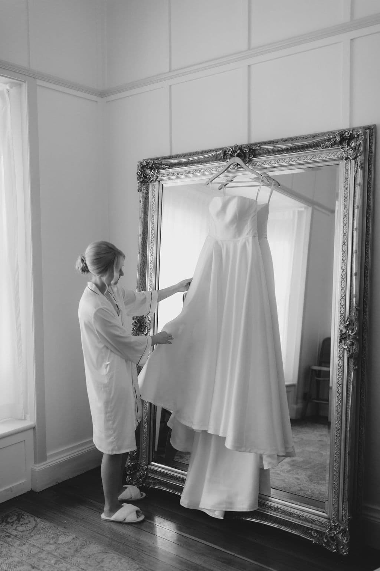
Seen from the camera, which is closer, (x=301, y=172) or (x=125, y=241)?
(x=301, y=172)

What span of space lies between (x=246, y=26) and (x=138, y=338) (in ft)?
6.07

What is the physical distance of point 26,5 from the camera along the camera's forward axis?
3.02 meters

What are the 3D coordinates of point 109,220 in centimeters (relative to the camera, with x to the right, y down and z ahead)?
(-58, -47, 362)

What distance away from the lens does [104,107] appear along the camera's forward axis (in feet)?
11.7

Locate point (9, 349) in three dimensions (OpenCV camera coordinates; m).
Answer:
(-1.12, 0.40, 3.12)

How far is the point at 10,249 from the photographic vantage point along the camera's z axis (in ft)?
10.2

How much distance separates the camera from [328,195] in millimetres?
2531

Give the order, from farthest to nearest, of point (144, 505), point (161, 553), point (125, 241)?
point (125, 241) → point (144, 505) → point (161, 553)

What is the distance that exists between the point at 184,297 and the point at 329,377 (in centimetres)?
96

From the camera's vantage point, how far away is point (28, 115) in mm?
3062

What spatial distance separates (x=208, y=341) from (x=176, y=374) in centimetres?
27

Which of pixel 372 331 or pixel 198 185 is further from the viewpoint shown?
pixel 198 185

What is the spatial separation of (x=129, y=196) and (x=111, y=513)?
201 centimetres

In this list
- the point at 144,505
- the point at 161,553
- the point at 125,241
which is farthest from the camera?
the point at 125,241

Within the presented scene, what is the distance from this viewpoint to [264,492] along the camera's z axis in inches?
106

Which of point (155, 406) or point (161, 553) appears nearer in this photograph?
point (161, 553)

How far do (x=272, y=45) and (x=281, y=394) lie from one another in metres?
1.87

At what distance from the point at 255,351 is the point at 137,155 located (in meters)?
1.65

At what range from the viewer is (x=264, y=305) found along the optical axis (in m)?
2.58

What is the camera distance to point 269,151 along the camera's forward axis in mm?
2711

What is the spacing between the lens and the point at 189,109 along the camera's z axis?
3.12 meters

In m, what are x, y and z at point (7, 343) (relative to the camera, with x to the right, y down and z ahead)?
(-1.14, 0.36, 3.12)
